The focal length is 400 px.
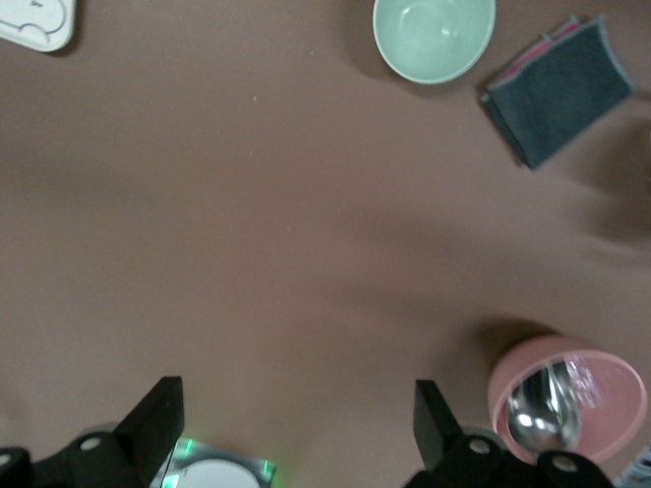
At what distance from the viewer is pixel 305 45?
0.443 meters

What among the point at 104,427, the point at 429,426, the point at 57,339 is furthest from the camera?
the point at 104,427

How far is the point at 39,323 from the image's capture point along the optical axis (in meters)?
0.565

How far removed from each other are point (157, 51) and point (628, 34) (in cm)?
53.4

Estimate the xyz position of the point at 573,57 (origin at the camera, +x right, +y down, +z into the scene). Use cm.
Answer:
(27.4, -21.1, 43.6)

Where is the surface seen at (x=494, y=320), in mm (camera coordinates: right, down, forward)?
(243, 109, 570)

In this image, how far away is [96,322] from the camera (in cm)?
56.6

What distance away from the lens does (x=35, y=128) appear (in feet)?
1.545

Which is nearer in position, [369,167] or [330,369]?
[369,167]

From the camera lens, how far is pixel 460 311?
0.565m

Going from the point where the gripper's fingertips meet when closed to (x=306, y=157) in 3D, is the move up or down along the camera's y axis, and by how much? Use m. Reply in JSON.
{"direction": "up", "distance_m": 0.169}

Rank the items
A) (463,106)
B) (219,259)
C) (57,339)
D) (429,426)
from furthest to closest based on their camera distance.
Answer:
(57,339) > (219,259) > (463,106) > (429,426)

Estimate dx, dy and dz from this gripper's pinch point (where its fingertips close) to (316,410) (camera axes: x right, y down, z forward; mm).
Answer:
(-7, 203, 461)

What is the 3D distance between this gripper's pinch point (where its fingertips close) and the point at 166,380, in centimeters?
5.3

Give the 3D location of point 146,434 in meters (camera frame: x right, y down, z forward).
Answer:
(-0.056, 0.058, 0.120)

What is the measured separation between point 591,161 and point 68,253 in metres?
0.694

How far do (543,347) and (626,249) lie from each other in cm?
17.8

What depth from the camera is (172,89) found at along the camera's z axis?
0.458m

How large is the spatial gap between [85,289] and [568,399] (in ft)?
2.249

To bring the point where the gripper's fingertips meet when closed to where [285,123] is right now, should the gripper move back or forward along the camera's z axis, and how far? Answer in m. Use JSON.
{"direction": "forward", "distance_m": 0.309}

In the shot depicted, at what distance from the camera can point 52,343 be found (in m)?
0.577

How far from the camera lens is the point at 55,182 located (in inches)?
19.44

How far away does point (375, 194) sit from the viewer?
0.504 m

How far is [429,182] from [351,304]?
0.199m

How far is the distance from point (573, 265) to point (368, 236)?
289 millimetres

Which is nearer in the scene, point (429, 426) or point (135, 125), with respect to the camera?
point (429, 426)

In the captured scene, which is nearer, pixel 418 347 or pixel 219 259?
pixel 219 259
